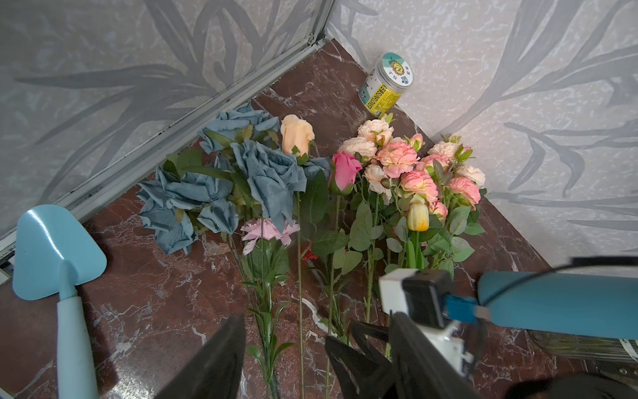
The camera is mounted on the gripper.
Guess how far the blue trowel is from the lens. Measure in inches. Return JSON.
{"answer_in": 9.6}
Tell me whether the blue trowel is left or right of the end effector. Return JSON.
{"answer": "left"}
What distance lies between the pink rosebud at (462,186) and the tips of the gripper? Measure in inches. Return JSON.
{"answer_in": 17.6}
